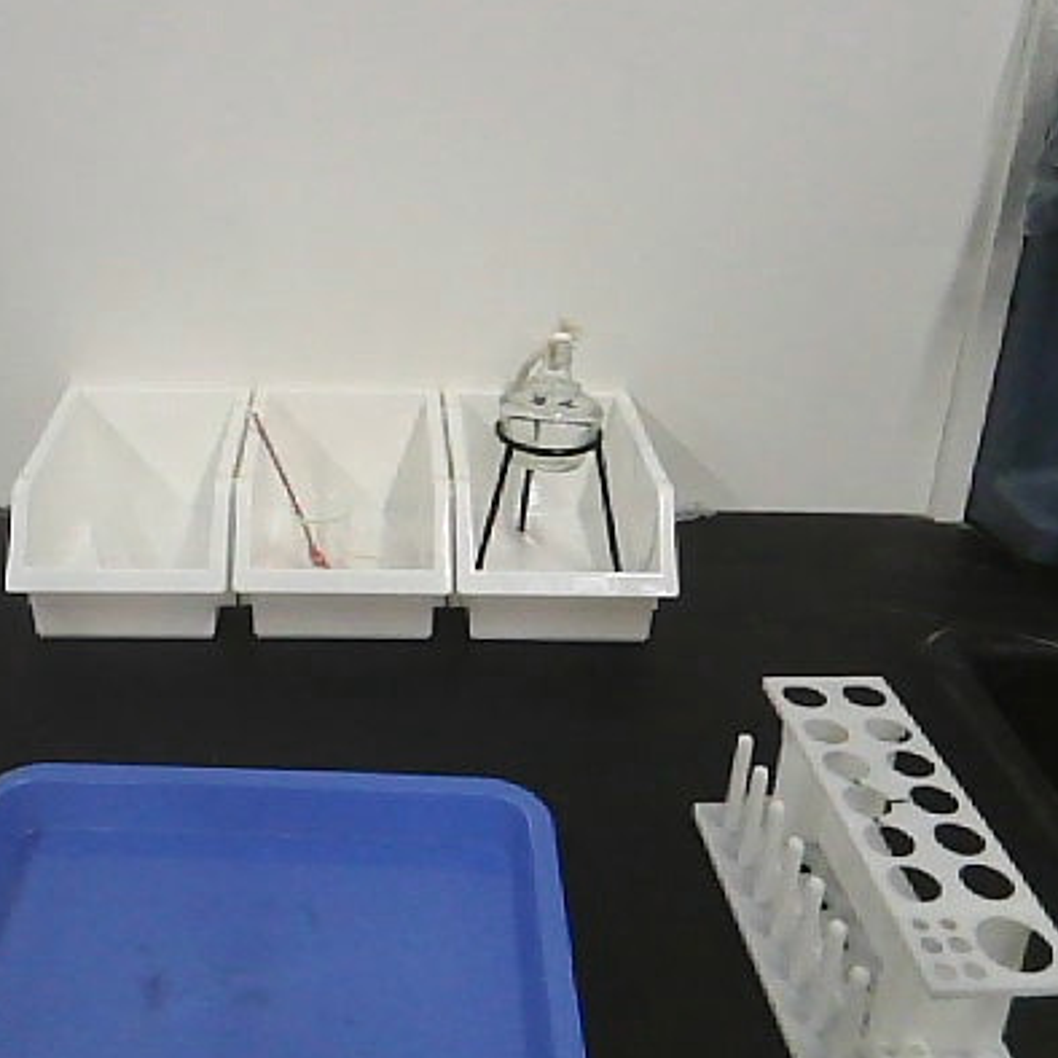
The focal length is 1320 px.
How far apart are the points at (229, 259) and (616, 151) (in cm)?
31.5
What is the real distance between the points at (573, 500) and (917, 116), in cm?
40.1
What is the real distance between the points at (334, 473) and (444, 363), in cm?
13.2
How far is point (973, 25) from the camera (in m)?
0.982
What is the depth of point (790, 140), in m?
1.023
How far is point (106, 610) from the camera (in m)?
0.946
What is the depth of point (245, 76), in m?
1.003
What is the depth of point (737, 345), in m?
1.080
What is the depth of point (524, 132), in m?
1.017
